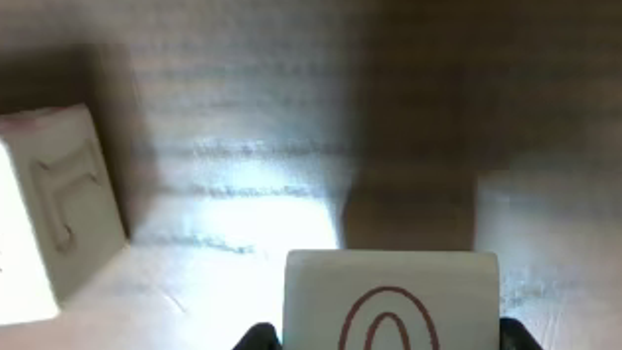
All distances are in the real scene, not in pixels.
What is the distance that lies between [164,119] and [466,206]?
6.2cm

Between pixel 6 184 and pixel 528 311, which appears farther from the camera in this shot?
pixel 528 311

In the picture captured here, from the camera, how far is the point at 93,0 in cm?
12.5

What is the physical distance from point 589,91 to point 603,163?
0.55 inches

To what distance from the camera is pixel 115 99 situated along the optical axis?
13.0 centimetres

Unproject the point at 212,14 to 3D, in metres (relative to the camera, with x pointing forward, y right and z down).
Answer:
(0.122, -0.018, -0.030)

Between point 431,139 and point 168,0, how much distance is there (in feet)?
0.185

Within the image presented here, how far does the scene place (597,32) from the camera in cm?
11.0

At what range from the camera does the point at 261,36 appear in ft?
0.399

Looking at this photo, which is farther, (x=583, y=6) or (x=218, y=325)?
(x=218, y=325)

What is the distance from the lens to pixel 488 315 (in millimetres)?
87

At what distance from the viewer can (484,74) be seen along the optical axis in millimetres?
116

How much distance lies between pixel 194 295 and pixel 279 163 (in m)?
0.035

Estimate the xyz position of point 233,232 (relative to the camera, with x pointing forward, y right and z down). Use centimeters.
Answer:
(13.4, -1.5, 1.1)

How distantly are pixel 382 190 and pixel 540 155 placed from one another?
0.031 meters

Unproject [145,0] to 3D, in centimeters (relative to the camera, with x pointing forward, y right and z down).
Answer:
(12.4, -3.1, -3.3)

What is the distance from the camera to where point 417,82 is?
0.389 ft

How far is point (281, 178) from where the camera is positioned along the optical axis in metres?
0.129

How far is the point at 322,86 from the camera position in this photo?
0.401 ft

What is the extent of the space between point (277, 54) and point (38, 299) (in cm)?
5.9

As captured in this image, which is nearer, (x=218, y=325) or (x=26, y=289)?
(x=26, y=289)
